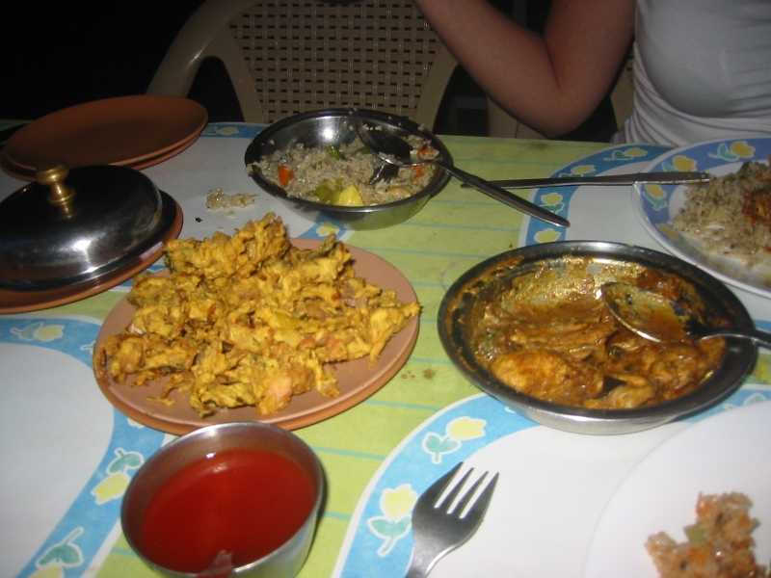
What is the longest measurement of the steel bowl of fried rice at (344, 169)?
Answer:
close to 0.154 m
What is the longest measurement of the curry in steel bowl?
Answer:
close to 0.167 m
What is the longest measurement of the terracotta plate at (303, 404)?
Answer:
close to 0.156 m
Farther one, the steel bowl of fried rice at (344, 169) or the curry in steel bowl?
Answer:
The steel bowl of fried rice, it's more distant.
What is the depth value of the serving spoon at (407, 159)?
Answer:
About 0.552 m.
